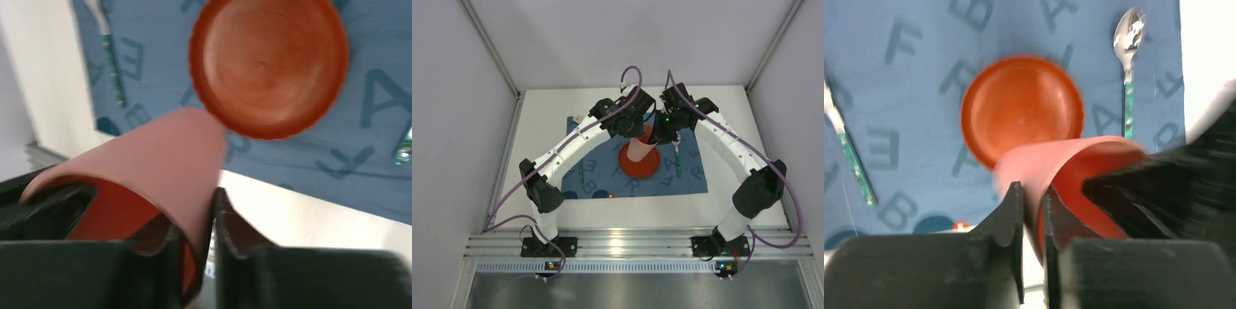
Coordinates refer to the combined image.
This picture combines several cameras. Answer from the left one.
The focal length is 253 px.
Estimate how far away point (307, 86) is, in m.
0.27
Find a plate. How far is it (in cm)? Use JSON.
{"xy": [267, 64], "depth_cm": 28.4}
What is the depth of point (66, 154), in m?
0.61
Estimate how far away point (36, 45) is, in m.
0.48
